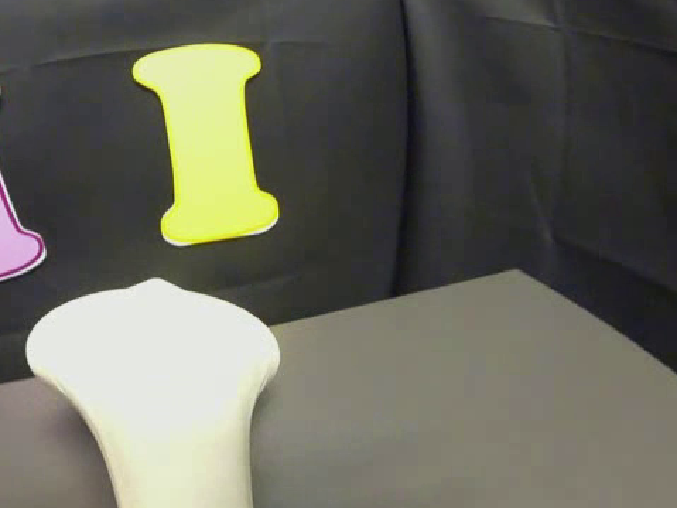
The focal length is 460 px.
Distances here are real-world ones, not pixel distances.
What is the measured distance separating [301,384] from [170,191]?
444mm

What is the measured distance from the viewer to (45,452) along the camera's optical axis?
183 millimetres

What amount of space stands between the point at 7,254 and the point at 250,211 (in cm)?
34.6

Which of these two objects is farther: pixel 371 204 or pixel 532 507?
pixel 371 204

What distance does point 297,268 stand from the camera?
73.2 centimetres

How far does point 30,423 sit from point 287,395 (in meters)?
0.15

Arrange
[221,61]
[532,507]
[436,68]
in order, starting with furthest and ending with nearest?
1. [436,68]
2. [221,61]
3. [532,507]

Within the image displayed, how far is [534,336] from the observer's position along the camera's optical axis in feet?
0.97

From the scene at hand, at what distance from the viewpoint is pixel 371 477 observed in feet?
0.60

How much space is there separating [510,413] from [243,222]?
515mm

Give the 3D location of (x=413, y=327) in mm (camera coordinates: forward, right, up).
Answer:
(299, 50, -53)

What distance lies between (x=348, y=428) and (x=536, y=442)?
0.328 feet

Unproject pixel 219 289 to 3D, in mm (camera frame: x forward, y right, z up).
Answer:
(673, -176, -59)

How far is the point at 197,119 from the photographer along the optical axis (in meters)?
0.58

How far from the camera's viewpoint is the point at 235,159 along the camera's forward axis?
627mm

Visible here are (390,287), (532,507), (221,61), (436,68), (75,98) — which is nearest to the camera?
(532,507)

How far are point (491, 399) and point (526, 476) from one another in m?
0.06

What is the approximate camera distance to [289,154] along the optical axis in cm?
66.6

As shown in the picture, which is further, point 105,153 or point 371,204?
point 371,204

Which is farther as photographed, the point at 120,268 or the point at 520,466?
the point at 120,268

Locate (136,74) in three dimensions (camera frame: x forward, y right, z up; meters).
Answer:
(0.522, -0.236, 0.280)

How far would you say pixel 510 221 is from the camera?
2.297 feet

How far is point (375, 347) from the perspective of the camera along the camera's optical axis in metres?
0.28
